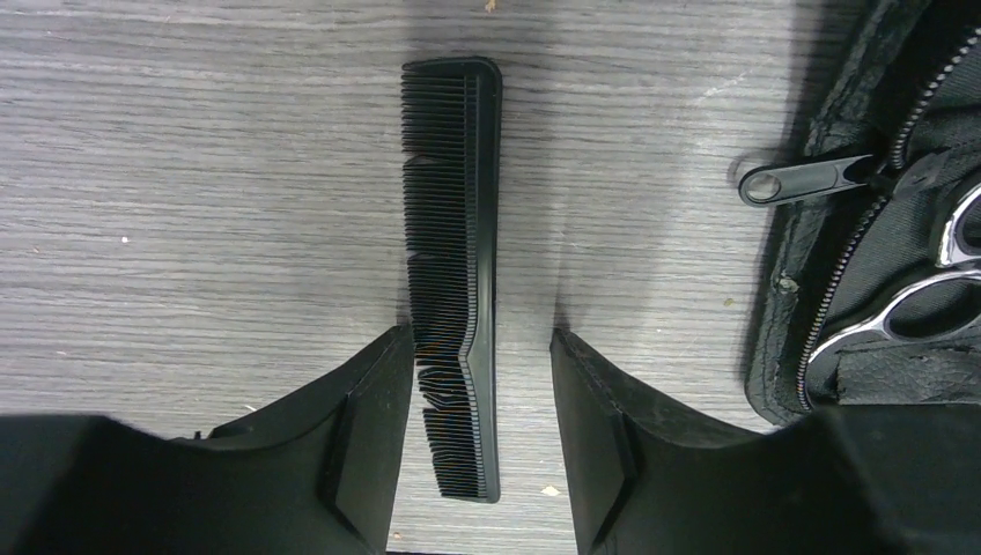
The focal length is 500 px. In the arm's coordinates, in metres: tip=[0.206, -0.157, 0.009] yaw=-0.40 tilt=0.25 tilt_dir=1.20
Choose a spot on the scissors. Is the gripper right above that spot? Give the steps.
Scissors: at (958, 254)
Where the gripper would land: (479, 339)
Offset right in the picture ≈ 0.111 m
Offset up in the picture ≈ 0.040 m
Picture right, in the arm's axes = (cos(yaw), sin(yaw)) = (cos(-0.40), sin(-0.40)) = (0.921, -0.389)
Picture up, in the arm's axes = (-sin(yaw), cos(yaw)) = (0.389, 0.921)
Move = offset right · picture right + offset up · picture up = 0.111 · (0.921, -0.389) + 0.040 · (0.389, 0.921) = (0.118, -0.006) m
Goal = tip + move = (0.206, -0.157) + (0.118, -0.006) = (0.324, -0.163) m
Distance to move = √(0.118² + (-0.006)²) = 0.118 m
Lined up (within 0.02 m)? 0.118 ≥ 0.02, so no
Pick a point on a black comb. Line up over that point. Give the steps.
Black comb: at (451, 87)
Where the gripper would land: (479, 339)
Offset right in the picture ≈ -0.006 m
Offset up in the picture ≈ 0.073 m
Picture right, in the arm's axes = (cos(yaw), sin(yaw)) = (cos(-0.40), sin(-0.40)) = (0.921, -0.389)
Picture up, in the arm's axes = (-sin(yaw), cos(yaw)) = (0.389, 0.921)
Move = offset right · picture right + offset up · picture up = -0.006 · (0.921, -0.389) + 0.073 · (0.389, 0.921) = (0.023, 0.070) m
Goal = tip + move = (0.206, -0.157) + (0.023, 0.070) = (0.229, -0.087) m
Distance to move = √(0.023² + 0.070²) = 0.074 m
Already lined up (within 0.02 m)? 0.074 ≥ 0.02, so no
